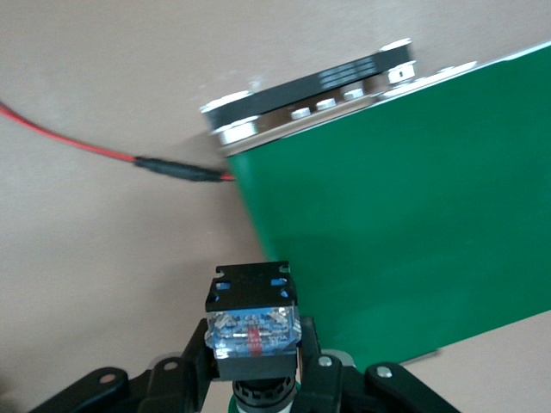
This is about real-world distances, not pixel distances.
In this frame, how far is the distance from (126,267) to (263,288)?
0.518 ft

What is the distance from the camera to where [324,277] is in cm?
18.8

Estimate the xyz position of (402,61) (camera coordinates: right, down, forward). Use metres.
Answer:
(0.071, -0.085, 0.190)

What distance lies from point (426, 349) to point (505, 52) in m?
0.206

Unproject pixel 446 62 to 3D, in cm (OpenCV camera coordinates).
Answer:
(11.5, -10.2, 22.7)

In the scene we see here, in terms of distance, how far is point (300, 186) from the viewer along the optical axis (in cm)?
17.5

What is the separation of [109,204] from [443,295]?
0.744 feet

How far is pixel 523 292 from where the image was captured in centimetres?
19.3

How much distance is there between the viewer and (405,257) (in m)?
0.186

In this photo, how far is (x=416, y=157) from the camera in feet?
0.570

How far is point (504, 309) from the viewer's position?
0.195 m

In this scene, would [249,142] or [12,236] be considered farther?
[12,236]

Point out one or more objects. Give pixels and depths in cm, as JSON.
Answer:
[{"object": "button", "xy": [252, 323], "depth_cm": 12.5}]

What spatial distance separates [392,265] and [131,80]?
20.1 cm

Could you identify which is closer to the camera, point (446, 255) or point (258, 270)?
point (258, 270)

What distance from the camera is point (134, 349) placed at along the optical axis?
265 millimetres

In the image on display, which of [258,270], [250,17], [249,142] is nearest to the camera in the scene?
[258,270]

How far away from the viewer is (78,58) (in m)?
0.213
